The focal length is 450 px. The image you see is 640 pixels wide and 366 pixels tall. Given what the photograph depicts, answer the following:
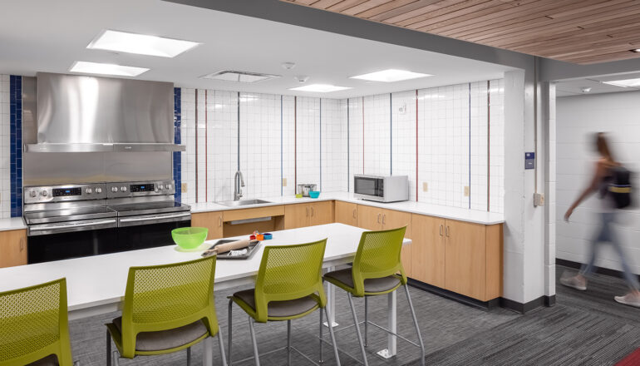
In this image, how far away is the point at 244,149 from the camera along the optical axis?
596cm

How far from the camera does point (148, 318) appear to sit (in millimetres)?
2168

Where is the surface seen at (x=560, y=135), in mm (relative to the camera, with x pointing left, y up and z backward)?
(-3084, 613, -5812)

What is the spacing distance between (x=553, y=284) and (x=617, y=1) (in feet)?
10.3

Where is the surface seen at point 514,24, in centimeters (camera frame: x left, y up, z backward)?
(-111, 91, -259)

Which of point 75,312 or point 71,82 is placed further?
point 71,82

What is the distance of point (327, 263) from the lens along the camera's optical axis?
2992mm

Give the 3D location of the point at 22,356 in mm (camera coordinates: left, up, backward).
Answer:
(1212, -707, -1850)

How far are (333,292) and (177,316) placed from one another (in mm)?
1696

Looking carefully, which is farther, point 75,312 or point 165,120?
point 165,120

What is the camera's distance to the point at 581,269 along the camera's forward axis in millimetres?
5078

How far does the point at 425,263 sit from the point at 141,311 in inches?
133

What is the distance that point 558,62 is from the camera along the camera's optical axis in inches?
166

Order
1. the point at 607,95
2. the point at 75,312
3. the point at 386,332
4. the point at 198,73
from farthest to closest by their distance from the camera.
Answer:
the point at 607,95
the point at 198,73
the point at 386,332
the point at 75,312

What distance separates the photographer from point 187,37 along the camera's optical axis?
2951mm

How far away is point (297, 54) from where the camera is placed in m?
3.52

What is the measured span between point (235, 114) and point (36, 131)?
2.21 meters

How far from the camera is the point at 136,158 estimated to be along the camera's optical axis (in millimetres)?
5117

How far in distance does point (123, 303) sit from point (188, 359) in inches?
30.3

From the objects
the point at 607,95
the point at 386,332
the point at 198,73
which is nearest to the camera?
the point at 386,332

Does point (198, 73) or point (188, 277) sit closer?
point (188, 277)

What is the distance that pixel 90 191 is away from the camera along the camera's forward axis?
484 centimetres

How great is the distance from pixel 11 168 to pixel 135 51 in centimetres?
224
